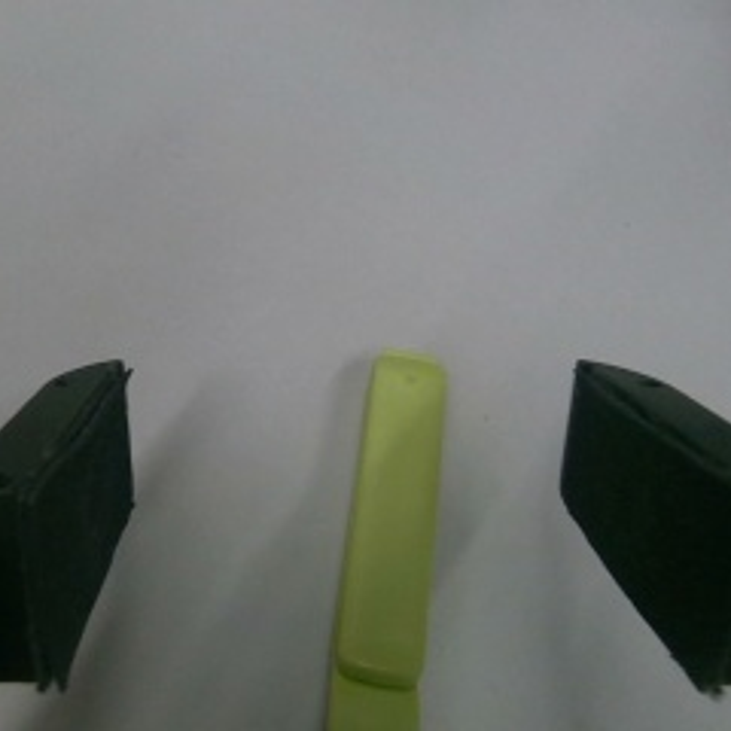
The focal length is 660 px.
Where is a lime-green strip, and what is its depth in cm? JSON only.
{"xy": [397, 494], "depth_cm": 10.9}
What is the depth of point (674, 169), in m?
0.157
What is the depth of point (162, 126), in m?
0.152
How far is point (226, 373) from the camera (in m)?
0.126
